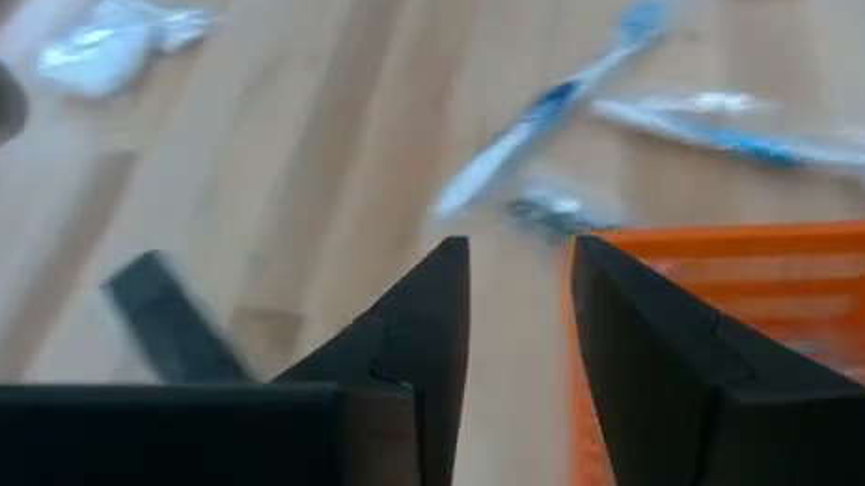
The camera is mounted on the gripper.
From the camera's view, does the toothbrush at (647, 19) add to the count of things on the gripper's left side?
no
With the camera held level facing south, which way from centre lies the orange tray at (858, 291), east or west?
west
